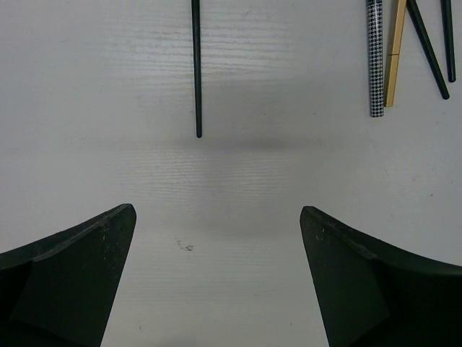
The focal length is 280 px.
Question: Measuring sideways from the thin black pencil at column 424, row 32, which edge of the frame, right or left, could a ruler reach only in the longest distance?
Answer: left

Question: Were the checkered pencil at column 376, row 54 moved across to the gripper's other side, would it appear right of the gripper in the image?
Answer: no

Question: Where would you grab the checkered pencil at column 376, row 54, its left or right side, to pull it in toward the middle of the image?
Answer: left

